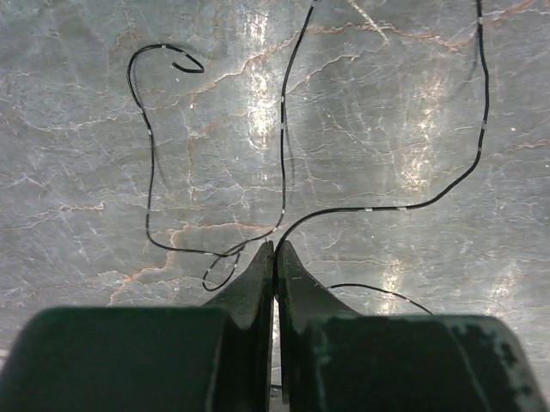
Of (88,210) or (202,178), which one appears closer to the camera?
(202,178)

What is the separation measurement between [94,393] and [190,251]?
0.700 feet

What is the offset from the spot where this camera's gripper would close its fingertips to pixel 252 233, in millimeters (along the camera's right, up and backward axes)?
(-16, 2, -71)

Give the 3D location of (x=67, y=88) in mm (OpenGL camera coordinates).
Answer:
(-118, 65, -184)

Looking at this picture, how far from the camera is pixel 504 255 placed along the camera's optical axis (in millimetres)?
203

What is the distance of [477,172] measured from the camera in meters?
0.178

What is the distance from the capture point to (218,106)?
0.178m

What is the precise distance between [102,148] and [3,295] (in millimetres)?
203

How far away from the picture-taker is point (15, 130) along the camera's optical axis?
0.667 feet

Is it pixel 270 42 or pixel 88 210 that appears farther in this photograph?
pixel 88 210

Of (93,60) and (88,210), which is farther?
(88,210)

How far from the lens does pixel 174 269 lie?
0.814 ft

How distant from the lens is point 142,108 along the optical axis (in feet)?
0.606

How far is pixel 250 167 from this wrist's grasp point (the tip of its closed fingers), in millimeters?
64

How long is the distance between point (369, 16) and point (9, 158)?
23.1 cm

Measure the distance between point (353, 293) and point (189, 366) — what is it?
22.0 centimetres

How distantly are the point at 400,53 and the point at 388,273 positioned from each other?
135mm

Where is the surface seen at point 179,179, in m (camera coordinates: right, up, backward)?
(-0.062, 0.017, -0.206)

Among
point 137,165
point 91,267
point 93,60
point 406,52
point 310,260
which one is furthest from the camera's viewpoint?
point 91,267

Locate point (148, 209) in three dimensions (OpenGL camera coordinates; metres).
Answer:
(-0.087, -0.001, -0.222)

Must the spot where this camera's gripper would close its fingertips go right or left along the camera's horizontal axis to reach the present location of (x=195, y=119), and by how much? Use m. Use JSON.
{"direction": "left", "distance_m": 0.044}

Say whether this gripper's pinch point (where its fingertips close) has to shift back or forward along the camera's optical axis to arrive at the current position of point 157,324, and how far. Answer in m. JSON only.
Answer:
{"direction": "back", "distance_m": 0.116}

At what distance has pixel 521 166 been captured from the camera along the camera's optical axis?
0.173m

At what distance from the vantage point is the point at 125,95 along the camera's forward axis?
182mm

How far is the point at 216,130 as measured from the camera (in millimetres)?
185

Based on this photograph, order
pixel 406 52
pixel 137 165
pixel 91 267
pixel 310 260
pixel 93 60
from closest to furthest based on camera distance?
pixel 406 52 < pixel 93 60 < pixel 137 165 < pixel 310 260 < pixel 91 267

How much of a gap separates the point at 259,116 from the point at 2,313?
0.318 m
